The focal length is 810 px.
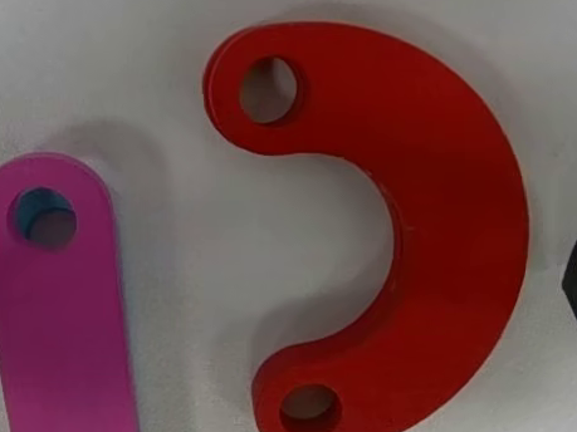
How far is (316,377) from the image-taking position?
126mm

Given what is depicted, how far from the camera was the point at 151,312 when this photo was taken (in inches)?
5.04

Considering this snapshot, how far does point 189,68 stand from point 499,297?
0.058m

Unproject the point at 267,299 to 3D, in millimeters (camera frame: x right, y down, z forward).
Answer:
(-4, 13, 130)

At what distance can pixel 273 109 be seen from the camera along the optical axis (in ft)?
0.400

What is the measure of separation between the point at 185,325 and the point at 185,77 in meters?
0.039

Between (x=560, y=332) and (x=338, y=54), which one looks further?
(x=560, y=332)

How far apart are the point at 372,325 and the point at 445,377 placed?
1.4cm

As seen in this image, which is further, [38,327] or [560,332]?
[560,332]

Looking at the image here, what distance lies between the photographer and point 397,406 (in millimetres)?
129

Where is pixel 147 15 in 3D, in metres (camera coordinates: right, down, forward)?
(-0.020, -0.028, 0.118)

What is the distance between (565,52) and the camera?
0.415ft

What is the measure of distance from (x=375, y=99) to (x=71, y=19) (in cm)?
4.5

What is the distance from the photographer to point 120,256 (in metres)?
0.125

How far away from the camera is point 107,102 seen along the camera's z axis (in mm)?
120

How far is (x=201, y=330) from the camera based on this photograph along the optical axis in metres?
0.130

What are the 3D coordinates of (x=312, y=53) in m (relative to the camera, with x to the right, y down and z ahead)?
(0.003, -0.022, 0.114)

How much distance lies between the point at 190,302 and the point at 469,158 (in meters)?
0.047

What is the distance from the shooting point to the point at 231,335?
13.0 cm
